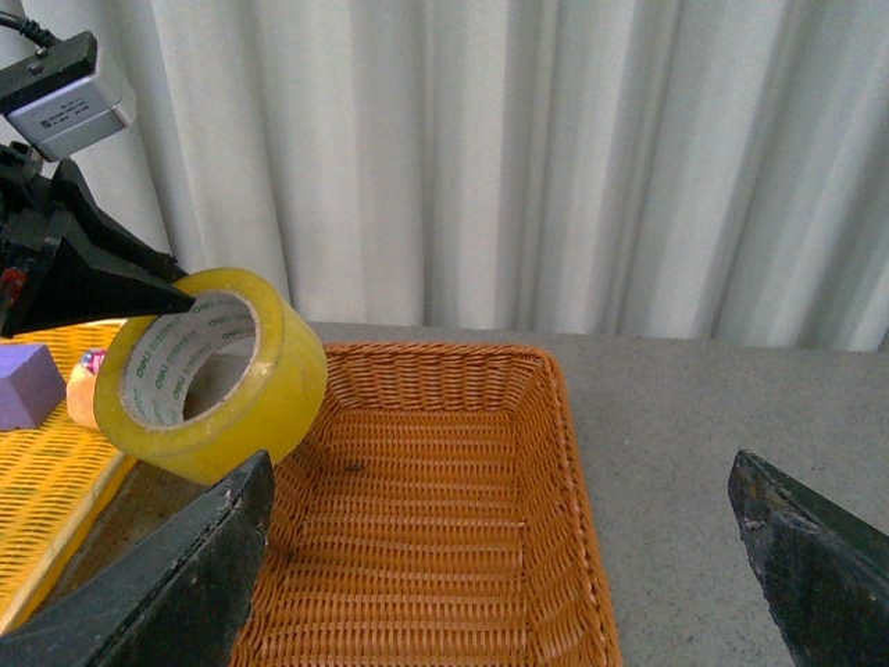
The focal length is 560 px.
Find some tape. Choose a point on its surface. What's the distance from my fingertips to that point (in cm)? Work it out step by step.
Where the fingertips would meet: pixel (488, 464), depth ≈ 10.0 cm
Tape: pixel (156, 360), depth ≈ 31.4 cm
Forward = object depth − fingertip depth = 31.4 − 10.0 = 21.4 cm
Right of the fingertips ≈ -17.3 cm
Down from the fingertips ≈ -1.1 cm
Straight-line distance = √(forward² + right² + down²) = √(21.4² + (-17.3)² + (-1.1)²) = 27.5 cm
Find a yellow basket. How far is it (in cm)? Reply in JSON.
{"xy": [63, 471], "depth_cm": 47.4}
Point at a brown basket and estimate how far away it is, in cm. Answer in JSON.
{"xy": [434, 535], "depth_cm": 41.3}
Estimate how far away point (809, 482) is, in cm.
47.8
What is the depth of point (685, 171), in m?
0.61
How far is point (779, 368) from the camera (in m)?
0.64
